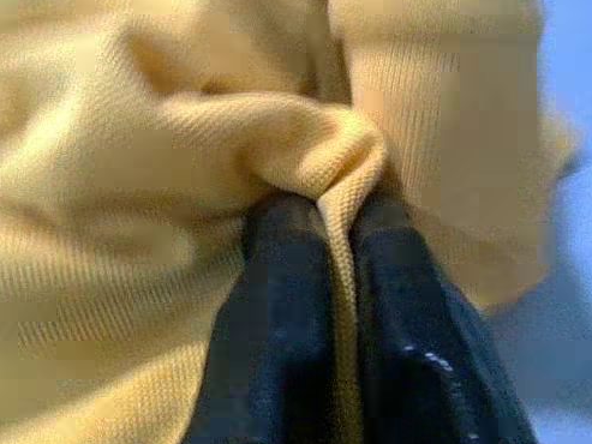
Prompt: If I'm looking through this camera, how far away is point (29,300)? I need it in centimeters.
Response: The distance between the lens and point (29,300) is 8.0 cm.

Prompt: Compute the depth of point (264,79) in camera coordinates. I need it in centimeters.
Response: From where the picture was taken, point (264,79) is about 9.5 cm away.

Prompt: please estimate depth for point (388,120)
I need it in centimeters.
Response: Point (388,120) lies at roughly 8.8 cm from the camera.

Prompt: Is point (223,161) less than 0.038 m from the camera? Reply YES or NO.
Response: NO.

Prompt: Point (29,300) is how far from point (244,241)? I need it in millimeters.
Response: Point (29,300) lies at a distance from point (244,241) of about 36 mm.

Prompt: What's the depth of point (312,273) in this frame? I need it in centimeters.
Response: The range from the camera to point (312,273) is 6.8 cm.

